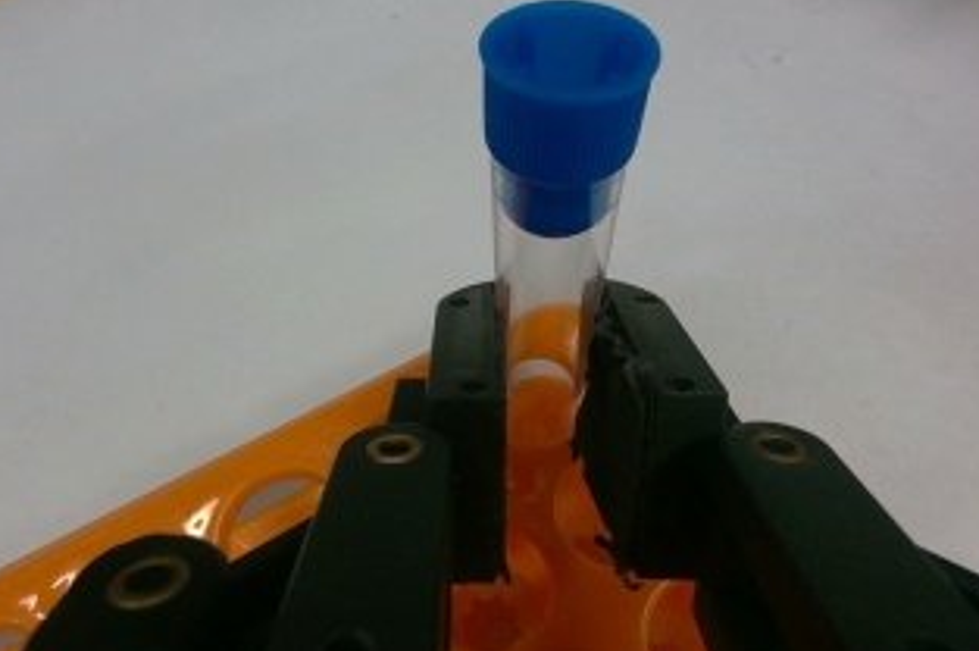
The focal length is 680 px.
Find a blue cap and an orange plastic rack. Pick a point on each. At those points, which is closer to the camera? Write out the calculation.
Blue cap: pixel (570, 54), depth: about 5.7 cm
Orange plastic rack: pixel (558, 633), depth: about 8.1 cm
Depths: 5.7 < 8.1
Answer: blue cap
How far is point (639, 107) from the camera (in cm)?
5.4
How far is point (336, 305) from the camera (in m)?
0.184
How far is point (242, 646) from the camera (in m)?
0.062
